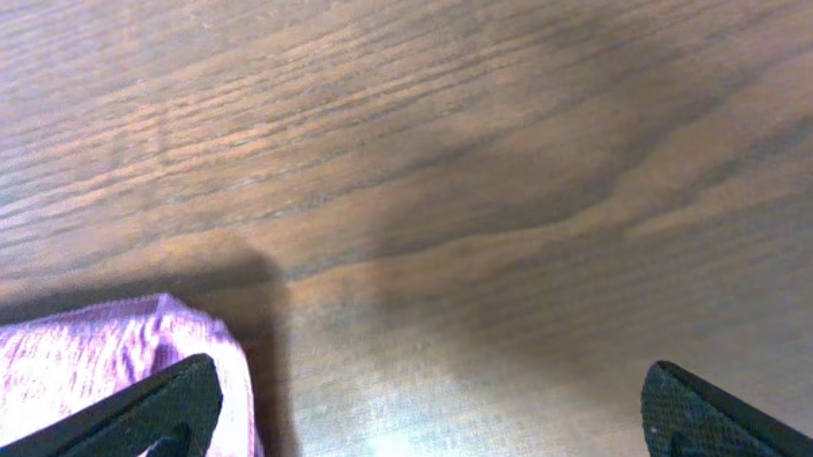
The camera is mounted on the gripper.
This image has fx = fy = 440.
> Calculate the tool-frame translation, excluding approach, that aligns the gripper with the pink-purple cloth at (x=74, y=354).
13.9 centimeters to the left, 4.4 centimeters down
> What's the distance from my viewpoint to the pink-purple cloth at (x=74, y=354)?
About 17.1 centimeters
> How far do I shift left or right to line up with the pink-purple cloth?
13.9 centimeters to the left
